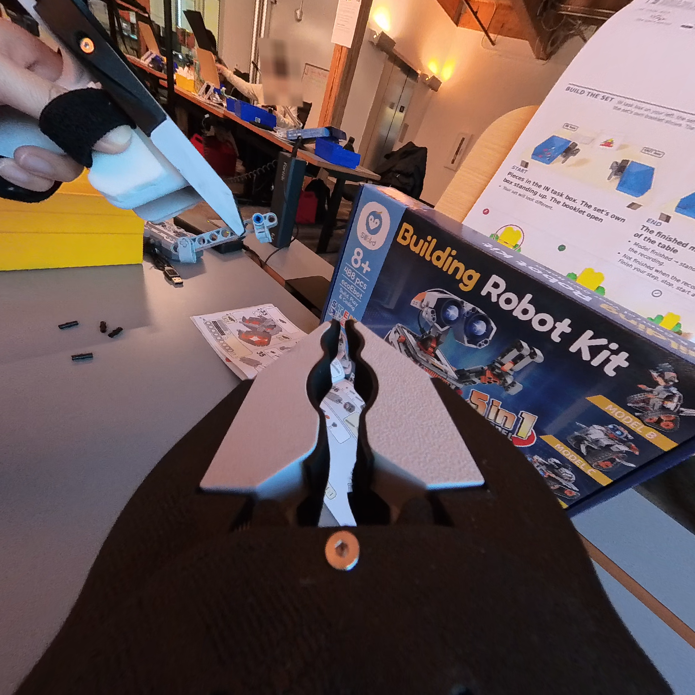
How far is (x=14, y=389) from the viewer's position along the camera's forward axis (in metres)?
0.253

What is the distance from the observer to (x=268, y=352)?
0.369 m

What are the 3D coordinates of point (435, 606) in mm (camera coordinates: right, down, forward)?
(13, 39, 44)

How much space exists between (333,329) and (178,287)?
40.4 cm

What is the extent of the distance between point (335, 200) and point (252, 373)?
7.772ft

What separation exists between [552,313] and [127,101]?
0.925 ft

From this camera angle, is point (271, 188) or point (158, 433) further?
point (271, 188)

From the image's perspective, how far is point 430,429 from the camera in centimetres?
7.8

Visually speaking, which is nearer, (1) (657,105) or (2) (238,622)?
(2) (238,622)

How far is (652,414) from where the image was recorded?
7.09 inches

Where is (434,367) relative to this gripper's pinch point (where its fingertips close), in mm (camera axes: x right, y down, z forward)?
(87, 33, 132)

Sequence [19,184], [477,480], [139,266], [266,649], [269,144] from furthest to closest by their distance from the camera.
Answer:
[269,144] > [139,266] > [19,184] > [477,480] > [266,649]

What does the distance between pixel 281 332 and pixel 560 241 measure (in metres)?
0.349

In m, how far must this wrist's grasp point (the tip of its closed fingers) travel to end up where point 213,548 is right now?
0.115

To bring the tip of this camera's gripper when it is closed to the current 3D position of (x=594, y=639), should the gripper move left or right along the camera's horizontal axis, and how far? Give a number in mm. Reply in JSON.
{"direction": "right", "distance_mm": 37}

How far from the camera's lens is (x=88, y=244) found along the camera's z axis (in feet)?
1.268

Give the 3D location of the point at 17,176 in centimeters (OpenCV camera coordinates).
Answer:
(-19.2, -9.9, 16.9)

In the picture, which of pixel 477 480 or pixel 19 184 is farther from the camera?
pixel 19 184

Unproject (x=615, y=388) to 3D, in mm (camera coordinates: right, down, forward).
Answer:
(175, 27, 191)

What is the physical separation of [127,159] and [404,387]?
0.197 meters

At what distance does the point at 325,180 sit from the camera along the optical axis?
3.221 metres

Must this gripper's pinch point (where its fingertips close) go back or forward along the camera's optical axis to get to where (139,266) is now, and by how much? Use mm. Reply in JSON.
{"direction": "forward", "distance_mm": 292}

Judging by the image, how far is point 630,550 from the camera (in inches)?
13.03

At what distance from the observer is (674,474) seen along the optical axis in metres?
1.734

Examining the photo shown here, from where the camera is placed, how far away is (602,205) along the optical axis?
0.911 ft

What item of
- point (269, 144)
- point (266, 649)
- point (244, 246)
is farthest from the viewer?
point (269, 144)

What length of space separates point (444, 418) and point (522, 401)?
0.629 feet
